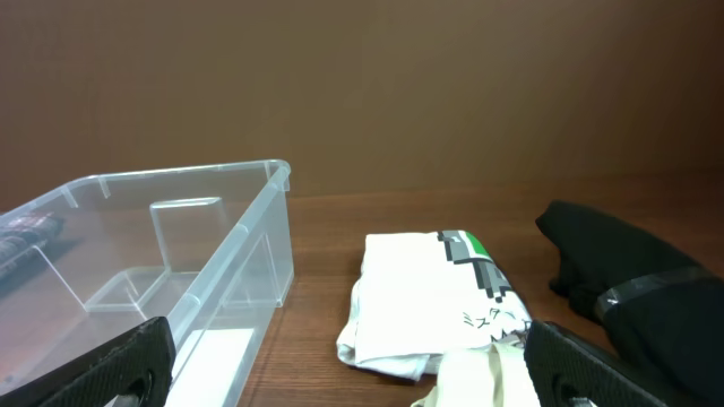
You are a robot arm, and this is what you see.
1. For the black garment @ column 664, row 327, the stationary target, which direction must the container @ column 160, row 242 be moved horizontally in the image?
right
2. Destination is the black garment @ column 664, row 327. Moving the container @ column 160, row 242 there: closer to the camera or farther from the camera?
closer
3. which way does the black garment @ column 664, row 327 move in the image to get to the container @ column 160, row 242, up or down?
up
